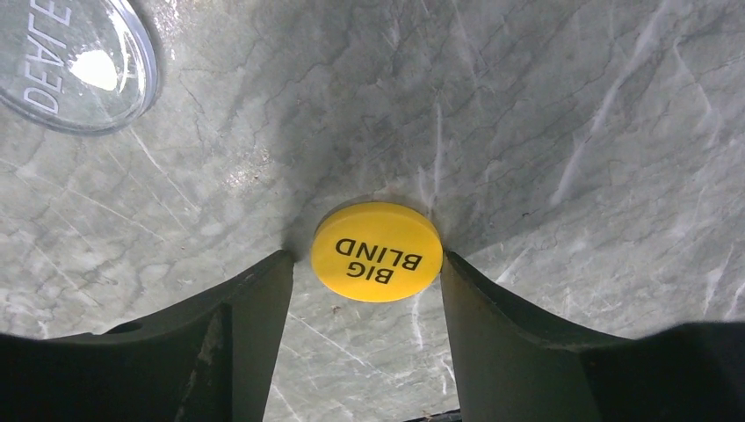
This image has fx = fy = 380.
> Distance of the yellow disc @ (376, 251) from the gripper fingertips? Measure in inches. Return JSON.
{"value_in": 0.4}
